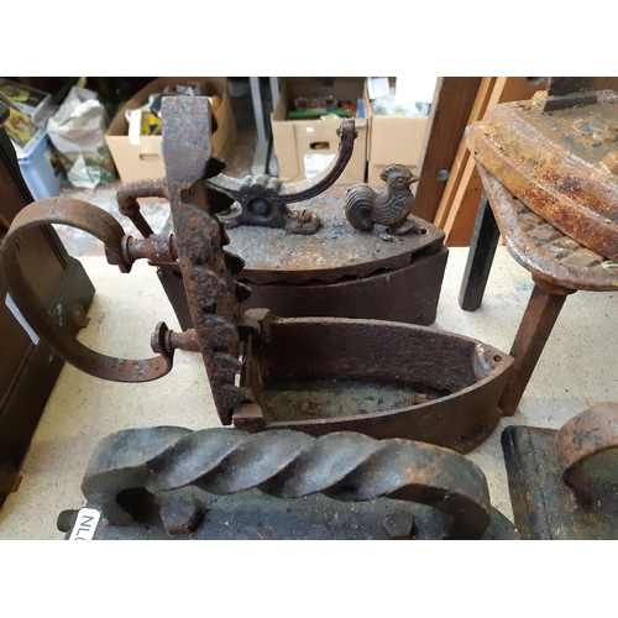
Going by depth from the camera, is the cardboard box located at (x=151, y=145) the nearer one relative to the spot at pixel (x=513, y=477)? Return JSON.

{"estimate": false}

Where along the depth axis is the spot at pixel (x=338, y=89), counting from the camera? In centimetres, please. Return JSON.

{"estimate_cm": 210.6}

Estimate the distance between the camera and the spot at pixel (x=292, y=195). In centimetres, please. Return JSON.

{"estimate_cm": 119.3}

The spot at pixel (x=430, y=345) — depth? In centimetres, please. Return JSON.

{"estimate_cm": 109.0}

